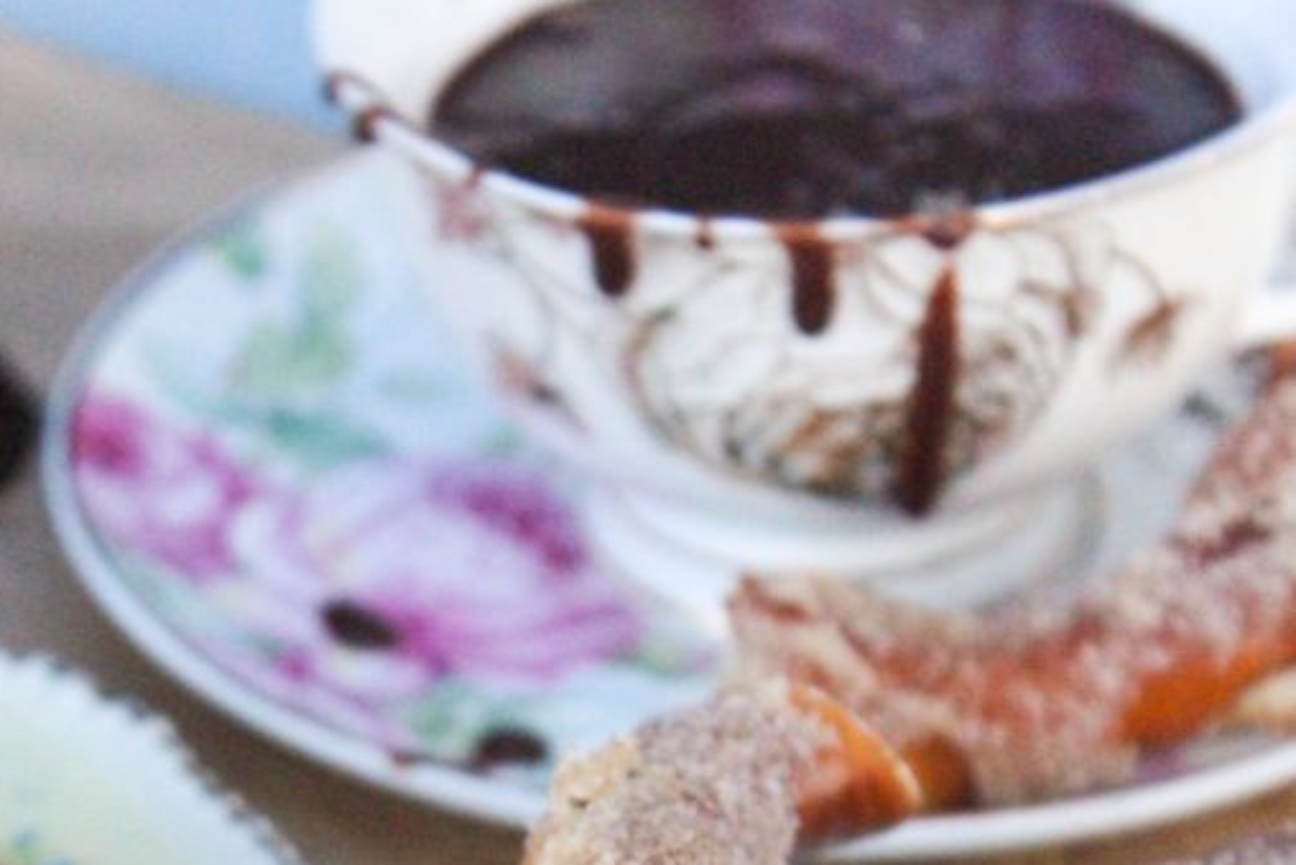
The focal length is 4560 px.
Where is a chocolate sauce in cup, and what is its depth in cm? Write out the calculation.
Pixel: (830, 93)
Edges: (437, 100), (1236, 93)
Apparent span = √((1236 - 437)² + (100 - 93)²) = 799 px
Physical span ≈ 8.8 cm
Depth = focal length × physical span / apparent span = 4560 × 8.8 / 799 = 50.2 cm
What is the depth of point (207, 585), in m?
0.508
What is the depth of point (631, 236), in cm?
47.1
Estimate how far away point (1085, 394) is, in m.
0.487
